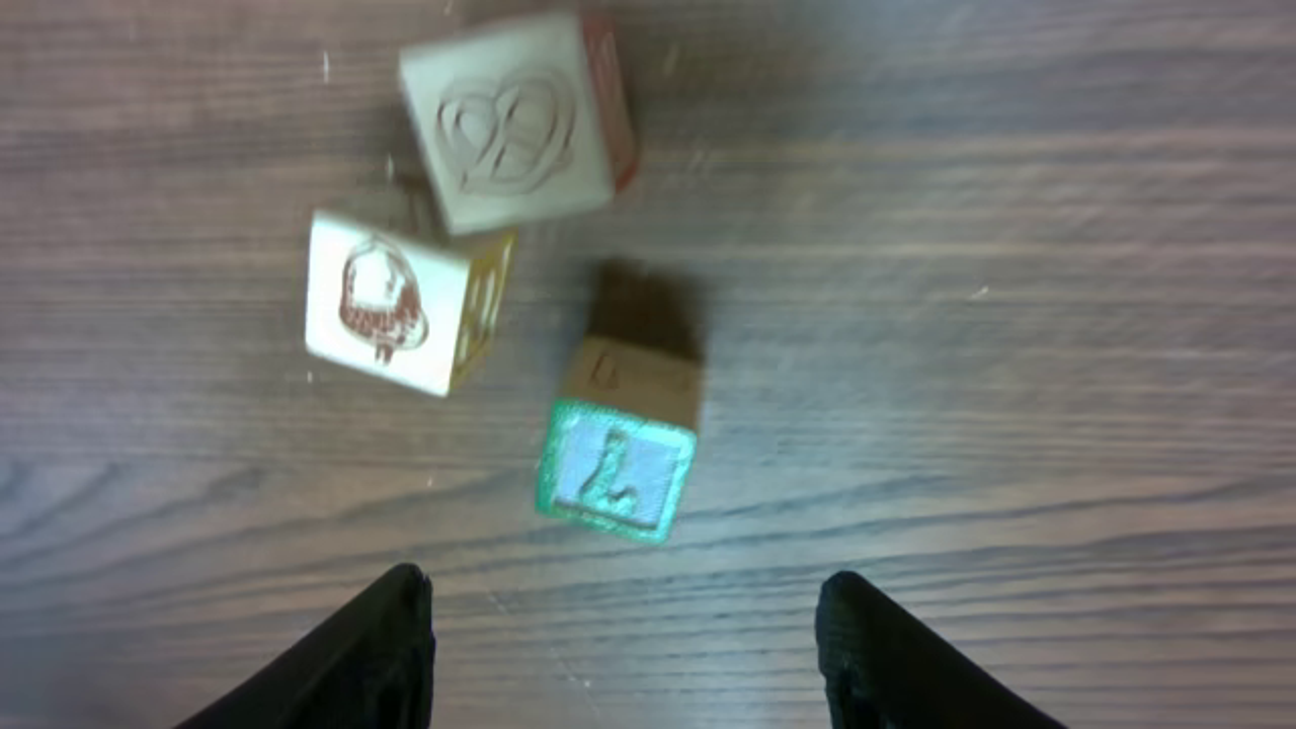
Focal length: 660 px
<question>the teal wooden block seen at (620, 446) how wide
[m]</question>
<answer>approx. 0.03 m</answer>
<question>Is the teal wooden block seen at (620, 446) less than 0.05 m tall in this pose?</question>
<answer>yes</answer>
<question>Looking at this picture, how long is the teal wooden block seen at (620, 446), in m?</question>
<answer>approx. 0.04 m</answer>
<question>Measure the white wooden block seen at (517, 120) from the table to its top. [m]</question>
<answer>approx. 0.03 m</answer>
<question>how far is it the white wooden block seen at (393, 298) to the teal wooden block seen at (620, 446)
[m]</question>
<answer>approx. 0.05 m</answer>
